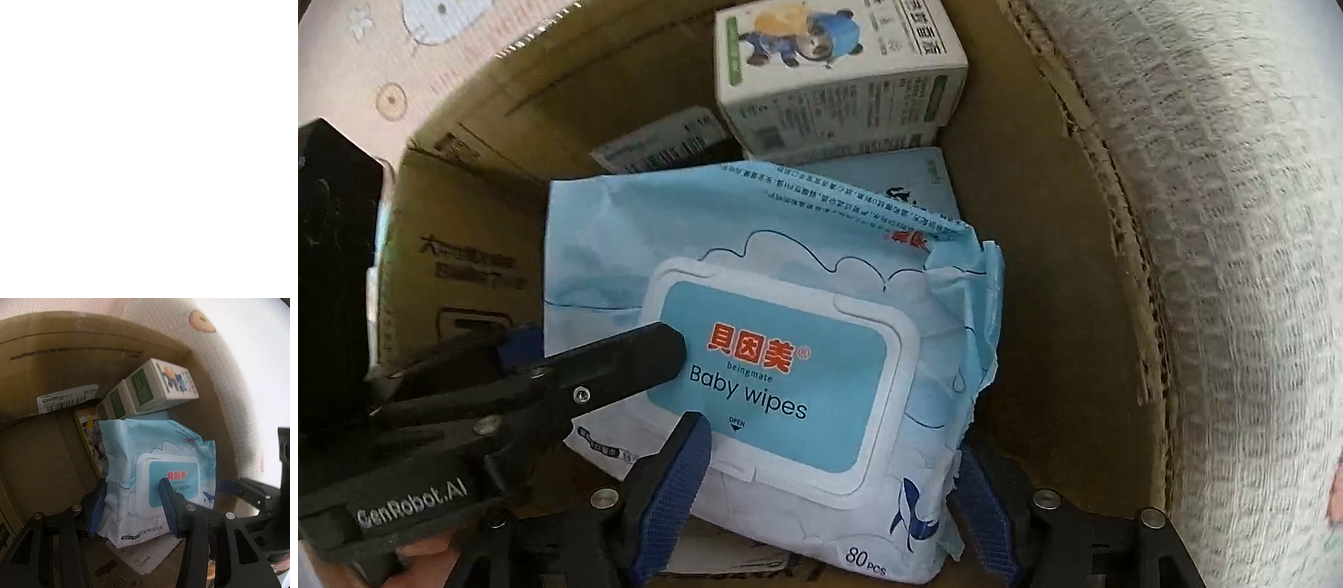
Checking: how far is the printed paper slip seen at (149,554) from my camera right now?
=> 5.0 in from the camera.
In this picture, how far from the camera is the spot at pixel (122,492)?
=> Roughly 3.8 in.
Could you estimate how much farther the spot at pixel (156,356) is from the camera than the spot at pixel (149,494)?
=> Roughly 1.8 in.
